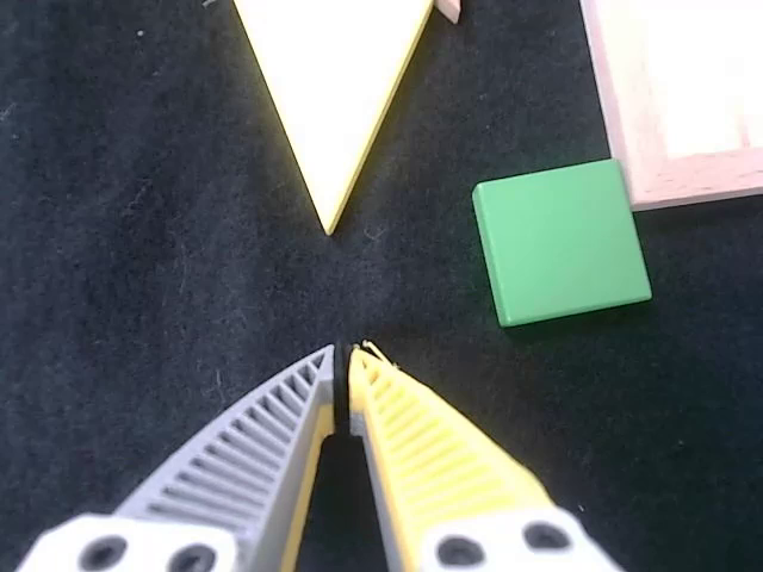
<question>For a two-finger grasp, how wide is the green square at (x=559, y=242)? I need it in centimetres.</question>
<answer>~3.5 cm</answer>
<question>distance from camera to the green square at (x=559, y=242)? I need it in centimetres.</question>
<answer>~12.6 cm</answer>
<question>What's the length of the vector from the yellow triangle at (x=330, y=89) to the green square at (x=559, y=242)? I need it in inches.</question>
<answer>~2.7 in</answer>
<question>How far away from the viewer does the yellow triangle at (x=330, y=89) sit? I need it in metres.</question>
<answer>~0.137 m</answer>
